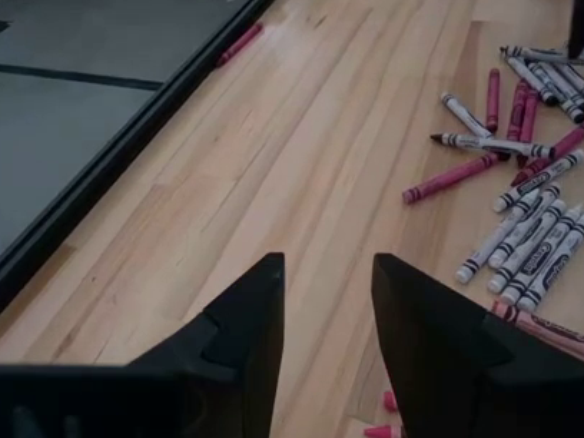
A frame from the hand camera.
- with the pink crayon located at (x=566, y=337) as reference, is the pink-red crayon located at (x=477, y=165) up or down in the image
= up
- Tell me: which way should the gripper move sideways to avoid the pink crayon located at (x=566, y=337), left or right?
= left
- To get to the pink-red crayon located at (x=477, y=165) in this view, which way must the pink crayon located at (x=566, y=337) slide, left or right?
= left
